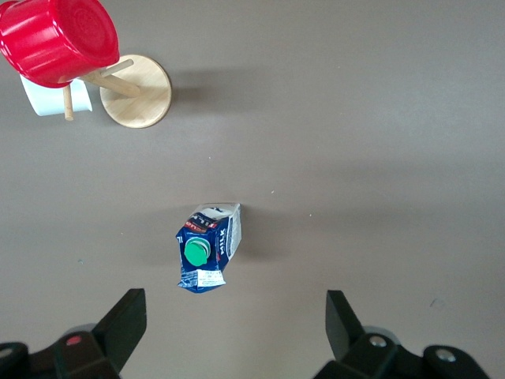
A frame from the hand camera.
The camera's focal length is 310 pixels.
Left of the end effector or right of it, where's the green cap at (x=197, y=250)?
Left
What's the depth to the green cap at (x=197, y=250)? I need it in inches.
Around 15.2 in
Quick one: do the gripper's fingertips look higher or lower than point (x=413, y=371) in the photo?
Higher
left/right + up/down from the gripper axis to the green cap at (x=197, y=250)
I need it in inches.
2.5 in to the left; 1.2 in down
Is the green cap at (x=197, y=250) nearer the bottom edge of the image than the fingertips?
No
